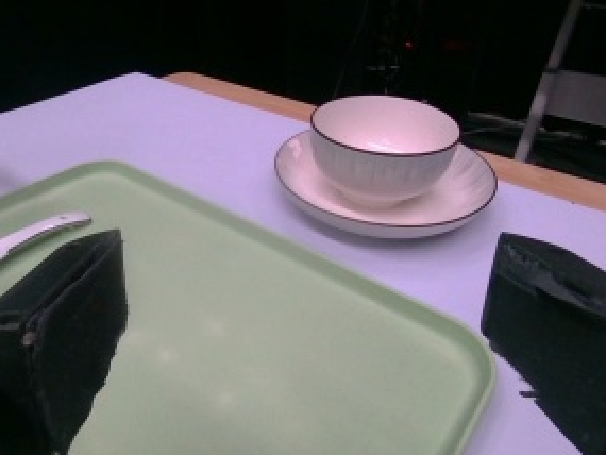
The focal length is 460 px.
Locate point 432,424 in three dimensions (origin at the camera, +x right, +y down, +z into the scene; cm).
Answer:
(6.4, 9.8, 23.5)

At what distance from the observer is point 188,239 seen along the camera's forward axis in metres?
0.35

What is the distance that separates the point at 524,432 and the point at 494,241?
16.6 centimetres

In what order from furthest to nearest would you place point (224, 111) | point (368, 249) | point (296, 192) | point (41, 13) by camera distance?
point (41, 13) > point (224, 111) > point (296, 192) > point (368, 249)

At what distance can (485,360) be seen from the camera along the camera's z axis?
25.9cm

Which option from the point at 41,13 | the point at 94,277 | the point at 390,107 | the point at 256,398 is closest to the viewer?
the point at 94,277

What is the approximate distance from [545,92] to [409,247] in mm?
1585

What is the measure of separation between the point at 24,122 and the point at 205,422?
1.535ft

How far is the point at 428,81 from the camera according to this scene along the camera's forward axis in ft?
7.02

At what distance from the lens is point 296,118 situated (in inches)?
23.31

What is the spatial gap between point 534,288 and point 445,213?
297mm

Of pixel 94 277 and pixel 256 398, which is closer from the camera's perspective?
pixel 94 277

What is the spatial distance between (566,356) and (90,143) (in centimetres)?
49.9

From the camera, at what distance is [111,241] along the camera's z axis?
3.24 inches

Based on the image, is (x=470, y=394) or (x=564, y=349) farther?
(x=470, y=394)

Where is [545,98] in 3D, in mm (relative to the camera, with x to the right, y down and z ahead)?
(832, -444, 1687)

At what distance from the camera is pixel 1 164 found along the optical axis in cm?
43.4

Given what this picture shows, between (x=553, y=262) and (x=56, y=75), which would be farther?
(x=56, y=75)

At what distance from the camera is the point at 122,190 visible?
400 mm

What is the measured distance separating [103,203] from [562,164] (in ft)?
6.52

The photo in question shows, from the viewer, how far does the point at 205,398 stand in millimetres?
235

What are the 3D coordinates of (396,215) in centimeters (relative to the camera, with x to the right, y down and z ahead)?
(7.2, -0.9, 37.3)

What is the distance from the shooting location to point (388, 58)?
2.15 metres
